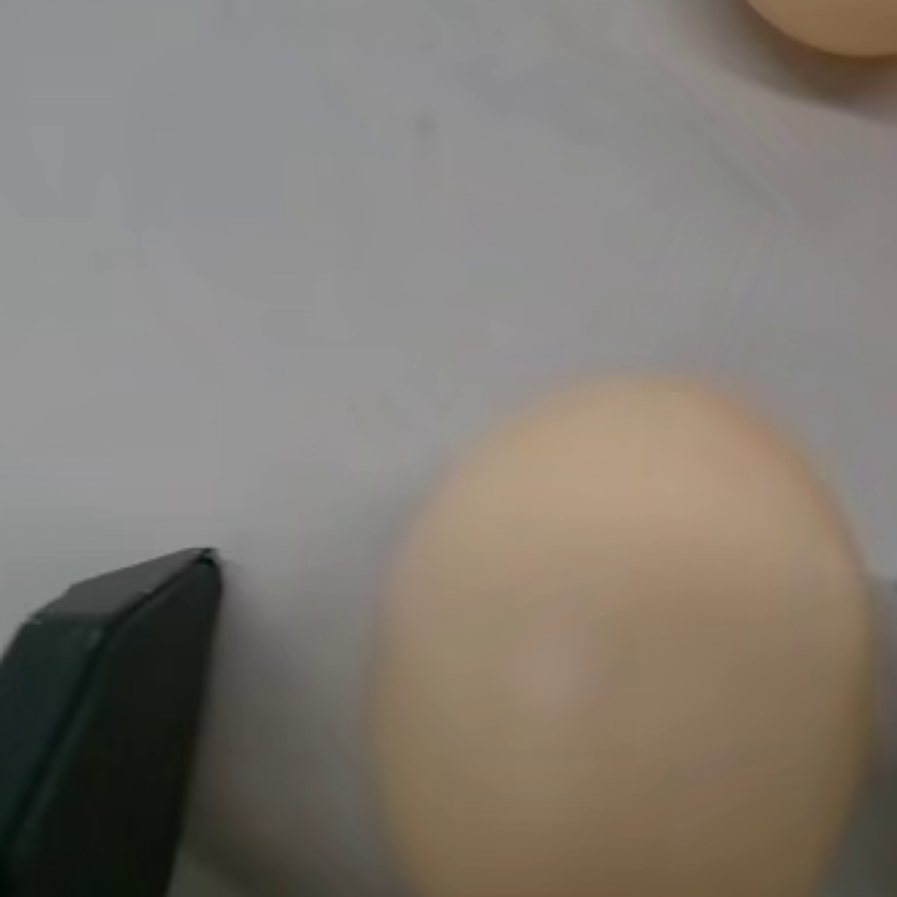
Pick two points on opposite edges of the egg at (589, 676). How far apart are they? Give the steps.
True size ≈ 4.1 cm
Edge pixels: (378, 642), (873, 722)
Size in the image = √((873 − 378)² + (722 − 642)²) = 501 px
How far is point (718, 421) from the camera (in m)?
0.091
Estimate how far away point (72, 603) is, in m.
0.079
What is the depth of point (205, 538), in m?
0.101
